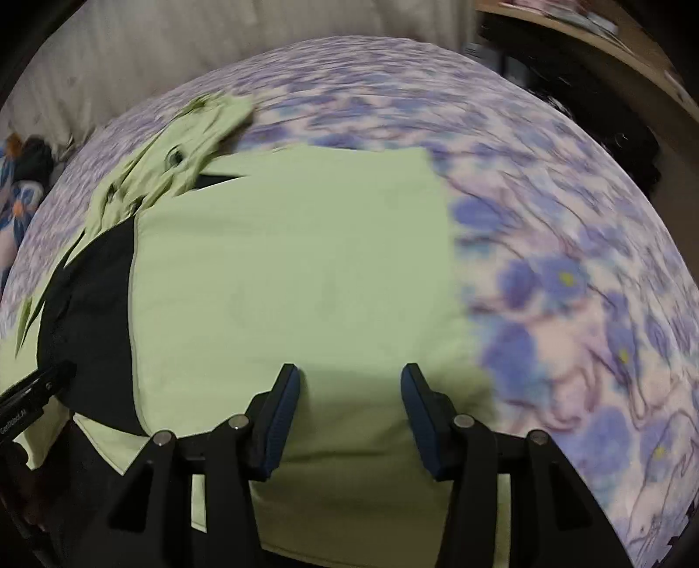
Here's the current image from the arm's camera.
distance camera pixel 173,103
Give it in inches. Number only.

17.4

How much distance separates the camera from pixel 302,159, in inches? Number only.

8.5

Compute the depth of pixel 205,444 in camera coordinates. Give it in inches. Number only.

2.6

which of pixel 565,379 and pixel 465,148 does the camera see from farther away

pixel 465,148

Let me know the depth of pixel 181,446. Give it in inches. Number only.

2.5

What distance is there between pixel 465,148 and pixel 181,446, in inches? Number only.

12.0

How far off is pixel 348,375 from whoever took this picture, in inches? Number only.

4.8

